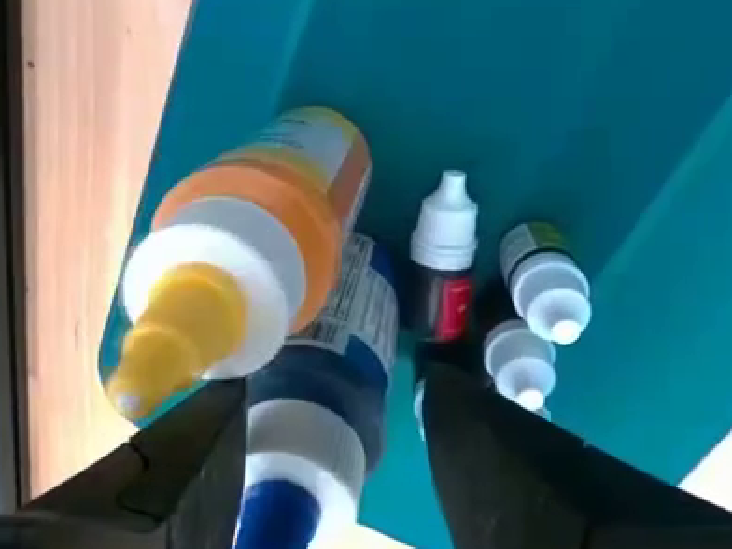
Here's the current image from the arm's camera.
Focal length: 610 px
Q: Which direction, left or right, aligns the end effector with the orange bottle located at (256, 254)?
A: left
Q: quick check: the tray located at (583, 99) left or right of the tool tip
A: right
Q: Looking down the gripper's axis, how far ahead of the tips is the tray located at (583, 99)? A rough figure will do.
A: 7 centimeters
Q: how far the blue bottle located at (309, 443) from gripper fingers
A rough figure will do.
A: 1 centimeter
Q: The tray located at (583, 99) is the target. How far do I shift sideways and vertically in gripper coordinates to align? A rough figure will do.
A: 7 centimeters right, 5 centimeters up
